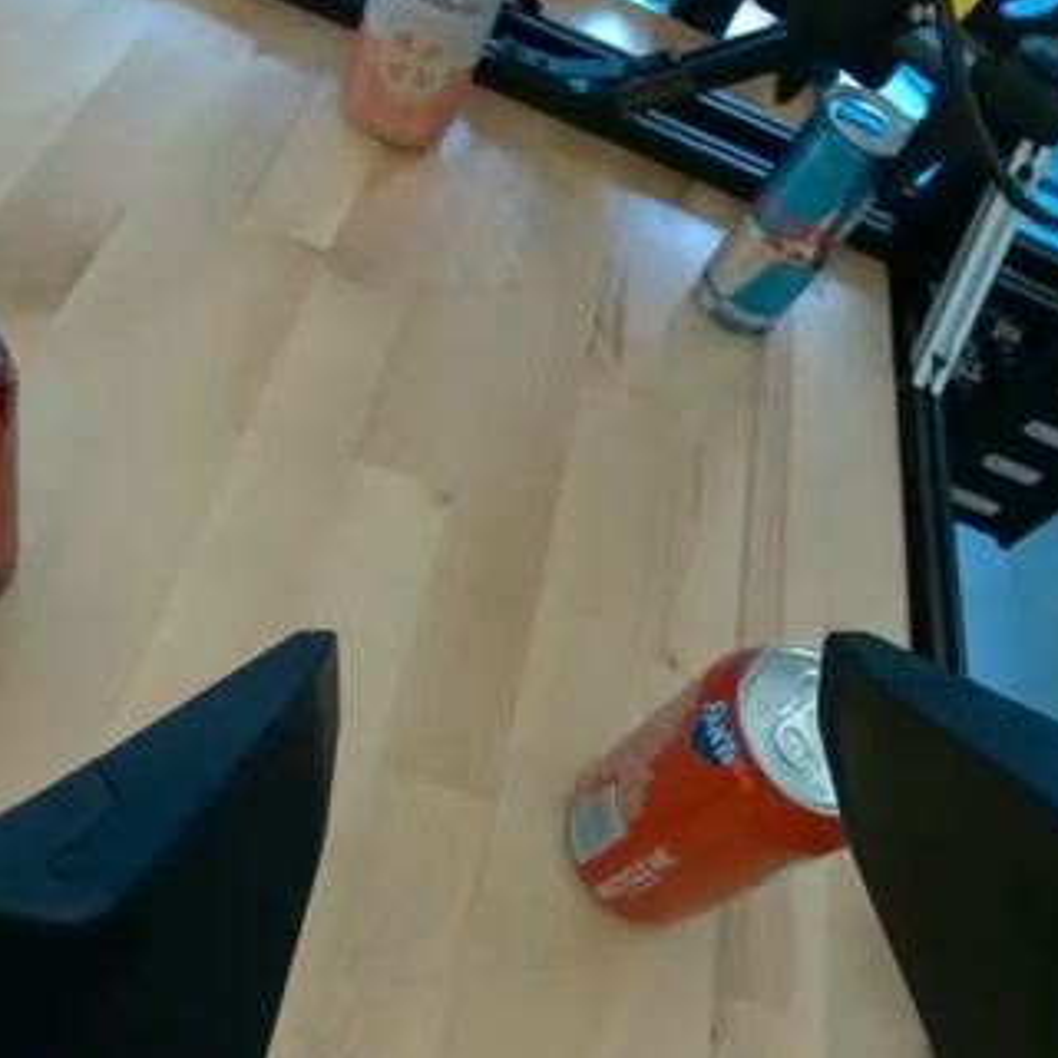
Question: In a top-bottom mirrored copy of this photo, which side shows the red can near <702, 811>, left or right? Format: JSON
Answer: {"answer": "right"}

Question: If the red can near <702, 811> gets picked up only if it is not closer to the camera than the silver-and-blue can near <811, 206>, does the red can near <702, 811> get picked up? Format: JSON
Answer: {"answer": "no"}

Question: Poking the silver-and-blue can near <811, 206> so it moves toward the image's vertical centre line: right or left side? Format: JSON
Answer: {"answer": "right"}

